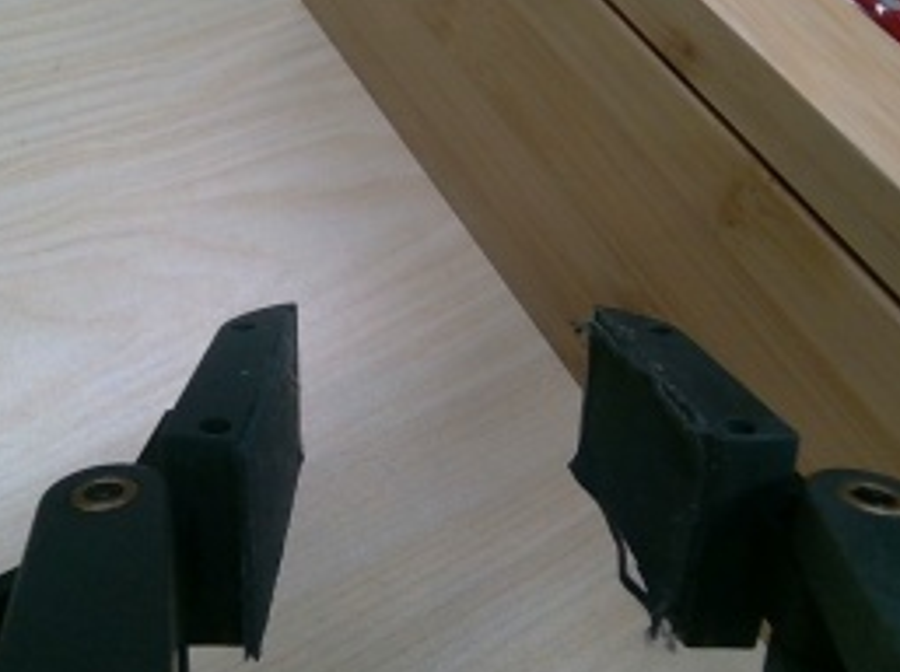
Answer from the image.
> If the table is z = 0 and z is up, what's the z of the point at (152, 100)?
Its height is 0.0 centimeters.
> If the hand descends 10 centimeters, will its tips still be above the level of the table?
no
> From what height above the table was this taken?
The camera is at 15.0 centimeters.
